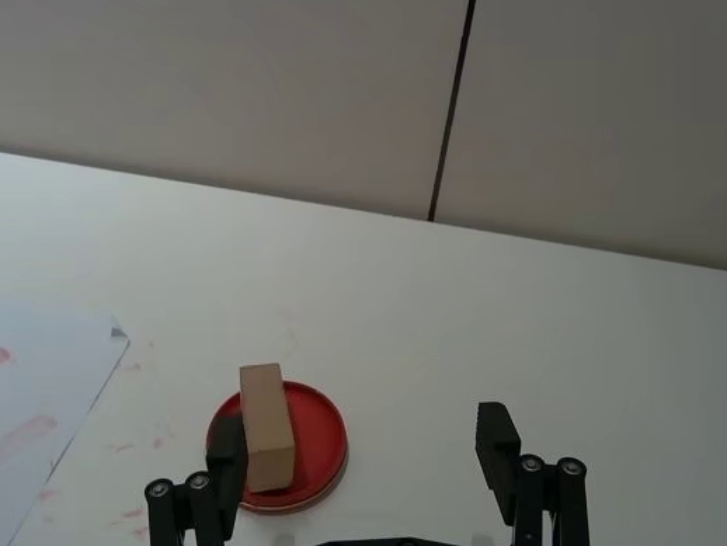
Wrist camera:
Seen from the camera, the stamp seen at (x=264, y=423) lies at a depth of 9in.
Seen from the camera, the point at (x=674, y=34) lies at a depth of 12in.
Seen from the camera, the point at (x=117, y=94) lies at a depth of 16in.
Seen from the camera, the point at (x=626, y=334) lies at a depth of 13in.
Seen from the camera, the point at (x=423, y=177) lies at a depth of 16in.
